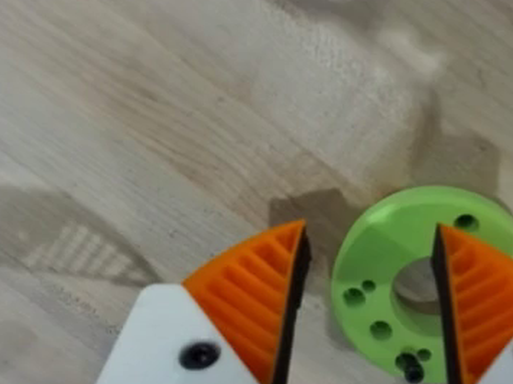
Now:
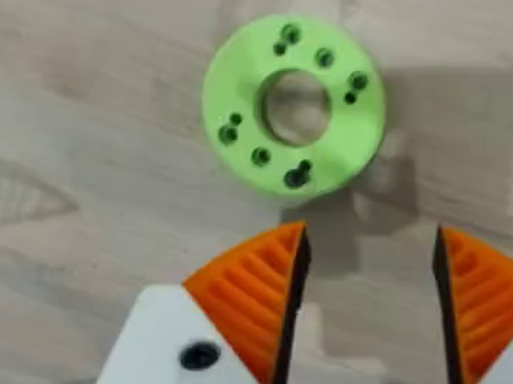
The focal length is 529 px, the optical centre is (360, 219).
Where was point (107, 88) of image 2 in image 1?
[233, 186]
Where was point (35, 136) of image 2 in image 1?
[140, 205]
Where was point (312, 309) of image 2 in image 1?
out of view
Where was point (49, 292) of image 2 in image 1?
hidden
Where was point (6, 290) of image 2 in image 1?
[67, 336]
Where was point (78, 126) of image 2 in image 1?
[190, 212]
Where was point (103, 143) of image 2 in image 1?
[210, 237]
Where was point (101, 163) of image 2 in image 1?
[202, 256]
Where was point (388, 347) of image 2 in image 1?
out of view
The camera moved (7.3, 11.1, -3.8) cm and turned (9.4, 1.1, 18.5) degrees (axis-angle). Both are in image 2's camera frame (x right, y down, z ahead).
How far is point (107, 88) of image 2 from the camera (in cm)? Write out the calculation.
Same point in image 1: (233, 186)
Lens distortion: small
Without the rotation = (233, 186) rotated by (-9.4, -1.1, -18.5) degrees = (231, 316)
Parallax in y = 316 - 88 = 228 px
Pixels from centre = 316 - 219 = 97 px
Depth = (focal length * move down - pixels from centre * move ahead) / parallax = (529 * 11.1 - 97 * (-3.8)) / 228 = (5871.9 - (-368.6)) / 228 = 6240.5 / 228 = 27.4 cm
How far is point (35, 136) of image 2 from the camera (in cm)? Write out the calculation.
Same point in image 1: (140, 205)
Lens distortion: small
Without the rotation = (140, 205) rotated by (-9.4, -1.1, -18.5) degrees = (145, 366)
Parallax in y = 366 - 136 = 230 px
Pixels from centre = 366 - 219 = 147 px
Depth = (focal length * move down - pixels from centre * move ahead) / parallax = (529 * 11.1 - 147 * (-3.8)) / 230 = (5871.9 - (-558.6)) / 230 = 6430.5 / 230 = 28.0 cm
